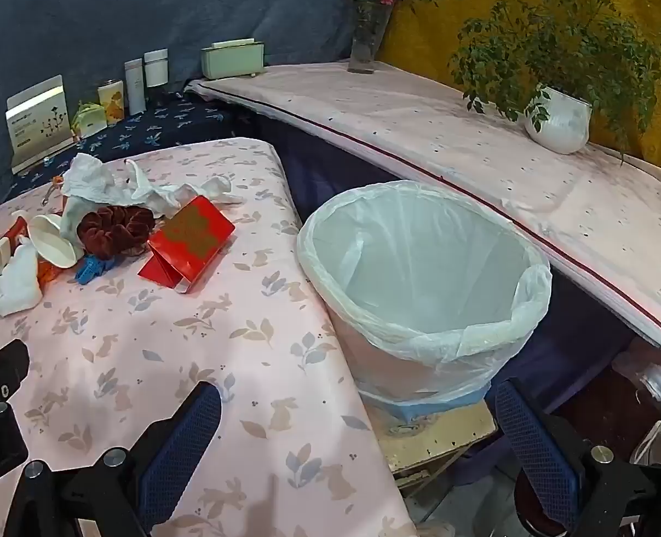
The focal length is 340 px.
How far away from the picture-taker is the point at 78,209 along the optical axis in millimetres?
277

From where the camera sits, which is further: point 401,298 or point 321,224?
point 401,298

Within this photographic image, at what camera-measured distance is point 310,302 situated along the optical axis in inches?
10.83

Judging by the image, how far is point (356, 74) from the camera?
3.404ft

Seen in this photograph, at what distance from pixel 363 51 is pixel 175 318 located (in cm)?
115.9

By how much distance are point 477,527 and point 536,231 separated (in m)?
0.833

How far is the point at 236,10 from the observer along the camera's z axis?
88.2 centimetres

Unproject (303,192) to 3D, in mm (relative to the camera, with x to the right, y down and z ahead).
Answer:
(-76, -207, 915)

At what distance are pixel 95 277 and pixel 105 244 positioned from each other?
1.84 inches

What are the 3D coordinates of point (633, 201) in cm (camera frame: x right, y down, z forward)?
(60.0, -15.1, 46.8)

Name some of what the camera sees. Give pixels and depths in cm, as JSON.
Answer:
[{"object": "long pink-covered shelf", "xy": [468, 142], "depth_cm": 53.9}, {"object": "red box", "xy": [191, 243], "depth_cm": 28.6}, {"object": "bin", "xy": [424, 284], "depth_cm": 47.6}, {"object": "flower vase", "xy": [367, 43], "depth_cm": 103.1}, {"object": "potted plant", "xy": [558, 120], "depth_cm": 54.1}]

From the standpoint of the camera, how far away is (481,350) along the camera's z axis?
8.78 inches

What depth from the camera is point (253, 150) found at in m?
0.529

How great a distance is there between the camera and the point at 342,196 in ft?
1.248

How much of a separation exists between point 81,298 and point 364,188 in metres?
0.339

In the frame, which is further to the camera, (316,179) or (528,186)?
(316,179)

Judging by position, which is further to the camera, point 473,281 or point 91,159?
point 473,281

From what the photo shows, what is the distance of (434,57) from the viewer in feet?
3.290
